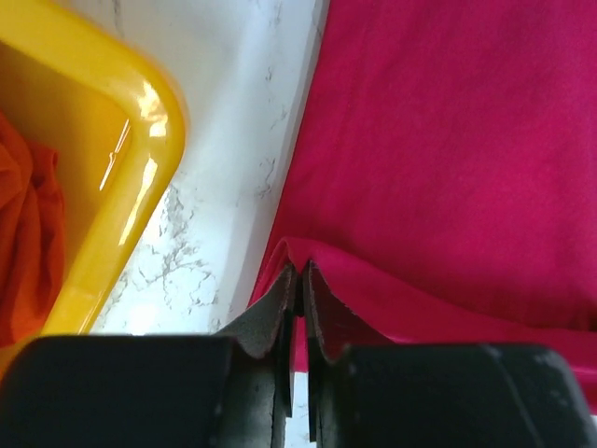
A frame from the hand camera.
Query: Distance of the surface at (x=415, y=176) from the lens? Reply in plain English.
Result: Close to 16.7 cm.
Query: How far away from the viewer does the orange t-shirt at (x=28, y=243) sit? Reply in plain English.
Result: Around 12.2 cm.
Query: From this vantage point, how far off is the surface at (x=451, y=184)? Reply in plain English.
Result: Close to 17.0 cm.
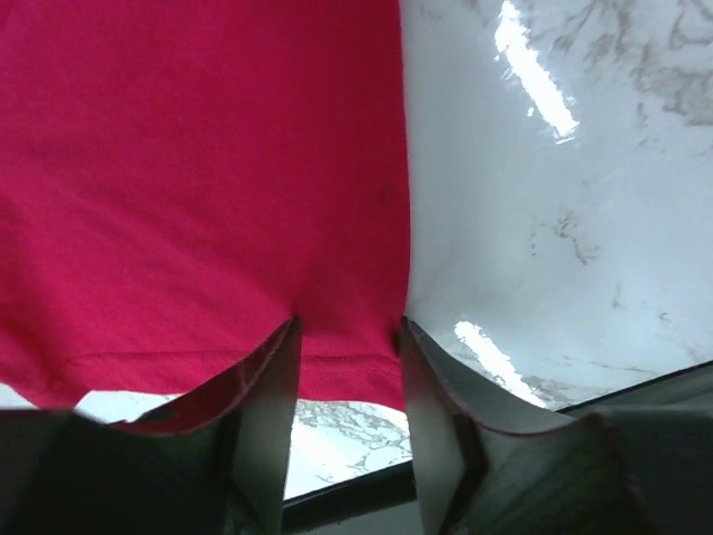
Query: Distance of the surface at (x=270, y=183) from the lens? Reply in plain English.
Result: Close to 12.5 cm.
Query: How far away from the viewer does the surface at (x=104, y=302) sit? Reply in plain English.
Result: Around 16.3 cm.
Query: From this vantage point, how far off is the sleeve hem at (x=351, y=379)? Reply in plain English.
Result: Close to 16.2 cm.
